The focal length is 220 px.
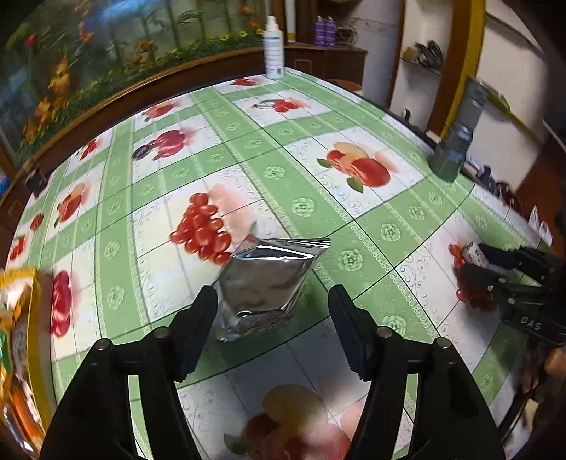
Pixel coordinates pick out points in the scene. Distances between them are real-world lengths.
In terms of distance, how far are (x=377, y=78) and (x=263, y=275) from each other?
64.26 inches

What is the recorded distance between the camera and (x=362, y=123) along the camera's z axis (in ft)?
0.989

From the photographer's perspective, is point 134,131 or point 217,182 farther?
point 134,131

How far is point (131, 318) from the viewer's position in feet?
0.491

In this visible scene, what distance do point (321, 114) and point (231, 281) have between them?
1.002 ft

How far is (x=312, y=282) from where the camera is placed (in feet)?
0.537

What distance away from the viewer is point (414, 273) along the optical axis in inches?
6.23

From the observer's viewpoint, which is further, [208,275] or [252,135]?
[252,135]

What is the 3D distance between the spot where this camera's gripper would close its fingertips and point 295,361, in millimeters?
56

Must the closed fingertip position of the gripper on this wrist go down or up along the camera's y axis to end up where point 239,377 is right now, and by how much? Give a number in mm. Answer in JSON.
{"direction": "down", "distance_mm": 66}

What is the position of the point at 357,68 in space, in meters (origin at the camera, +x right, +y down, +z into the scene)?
(0.585, -1.126, 1.101)

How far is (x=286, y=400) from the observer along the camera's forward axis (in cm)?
11.5

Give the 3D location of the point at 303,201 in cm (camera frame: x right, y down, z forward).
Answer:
(3.0, -3.0, 21.0)

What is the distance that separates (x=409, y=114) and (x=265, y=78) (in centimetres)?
108.8

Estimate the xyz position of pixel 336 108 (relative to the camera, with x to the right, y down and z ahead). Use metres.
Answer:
(0.113, -0.219, 0.331)

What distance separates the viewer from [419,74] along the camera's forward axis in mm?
766

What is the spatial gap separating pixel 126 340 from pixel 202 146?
0.840 feet

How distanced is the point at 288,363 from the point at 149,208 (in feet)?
0.686

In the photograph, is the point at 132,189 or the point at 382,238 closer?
the point at 382,238

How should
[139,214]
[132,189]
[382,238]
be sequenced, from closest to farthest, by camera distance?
[382,238] < [139,214] < [132,189]

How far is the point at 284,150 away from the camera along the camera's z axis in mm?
259

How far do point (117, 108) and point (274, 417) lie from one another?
4.129ft

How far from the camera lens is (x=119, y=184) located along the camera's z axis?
252 millimetres

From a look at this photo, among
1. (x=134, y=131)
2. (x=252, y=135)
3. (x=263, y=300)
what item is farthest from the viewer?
(x=134, y=131)

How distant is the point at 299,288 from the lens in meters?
0.141

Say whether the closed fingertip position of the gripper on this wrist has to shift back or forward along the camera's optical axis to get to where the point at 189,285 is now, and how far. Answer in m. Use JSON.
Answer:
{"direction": "forward", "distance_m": 0.036}

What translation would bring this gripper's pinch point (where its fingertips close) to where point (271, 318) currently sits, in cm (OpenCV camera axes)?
(-0.1, 2.1, 0.4)
